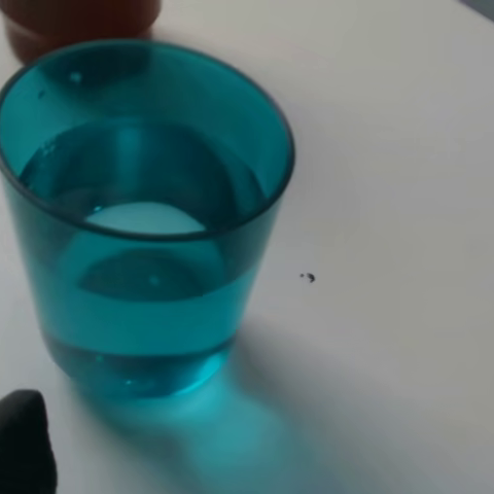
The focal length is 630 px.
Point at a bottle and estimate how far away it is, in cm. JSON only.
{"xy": [40, 26], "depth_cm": 27.7}
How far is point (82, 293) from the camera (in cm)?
15.6
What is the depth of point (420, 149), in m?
0.33
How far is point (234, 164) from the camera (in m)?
0.20
